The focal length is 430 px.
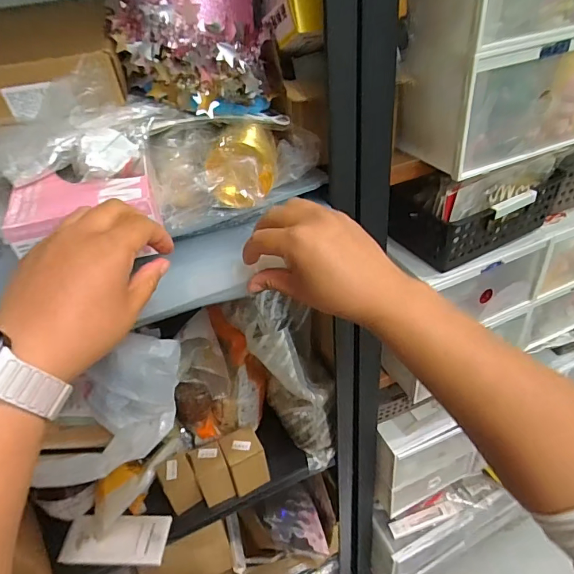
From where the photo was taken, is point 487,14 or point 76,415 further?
point 76,415

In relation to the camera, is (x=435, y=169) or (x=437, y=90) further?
(x=435, y=169)

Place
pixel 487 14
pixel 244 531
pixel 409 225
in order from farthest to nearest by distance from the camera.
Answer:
pixel 244 531 → pixel 409 225 → pixel 487 14

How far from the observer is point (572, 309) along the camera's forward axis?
0.759m

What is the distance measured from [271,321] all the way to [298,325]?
0.235 ft

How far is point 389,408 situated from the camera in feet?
2.619

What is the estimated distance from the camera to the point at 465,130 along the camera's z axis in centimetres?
44.2

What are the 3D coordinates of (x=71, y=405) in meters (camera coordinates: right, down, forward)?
(-0.316, 0.173, 0.633)

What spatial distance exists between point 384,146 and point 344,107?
0.068 metres

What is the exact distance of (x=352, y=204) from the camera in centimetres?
48.4

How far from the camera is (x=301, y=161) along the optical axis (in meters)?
0.469

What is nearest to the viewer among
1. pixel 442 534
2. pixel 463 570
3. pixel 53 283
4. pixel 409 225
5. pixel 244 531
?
pixel 53 283

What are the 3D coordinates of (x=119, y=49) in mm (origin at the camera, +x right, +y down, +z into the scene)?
(-158, -224, 408)

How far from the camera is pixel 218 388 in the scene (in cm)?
67.5

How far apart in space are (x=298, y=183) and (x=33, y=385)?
0.342 metres

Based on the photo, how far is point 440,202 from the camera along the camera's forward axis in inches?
20.91

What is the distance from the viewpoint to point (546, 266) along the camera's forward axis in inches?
25.67

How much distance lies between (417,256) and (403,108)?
0.632 ft

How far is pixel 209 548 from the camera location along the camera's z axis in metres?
0.843

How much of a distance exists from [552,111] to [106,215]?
498 mm

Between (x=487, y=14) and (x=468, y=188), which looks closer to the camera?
(x=487, y=14)

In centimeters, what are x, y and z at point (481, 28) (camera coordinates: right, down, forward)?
(17.5, -23.2, 38.9)

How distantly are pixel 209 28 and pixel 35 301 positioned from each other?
0.305 meters
